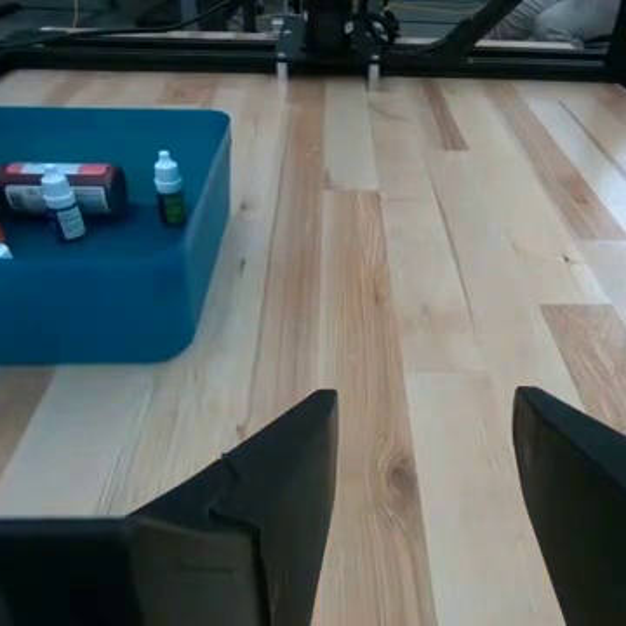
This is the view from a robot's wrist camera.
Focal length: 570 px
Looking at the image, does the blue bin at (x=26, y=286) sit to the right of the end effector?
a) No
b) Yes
a
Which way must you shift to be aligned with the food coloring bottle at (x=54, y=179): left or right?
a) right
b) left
b
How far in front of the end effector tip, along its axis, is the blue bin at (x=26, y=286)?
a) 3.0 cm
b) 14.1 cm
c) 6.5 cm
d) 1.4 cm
b
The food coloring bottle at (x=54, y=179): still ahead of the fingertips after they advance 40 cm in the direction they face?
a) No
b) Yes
a
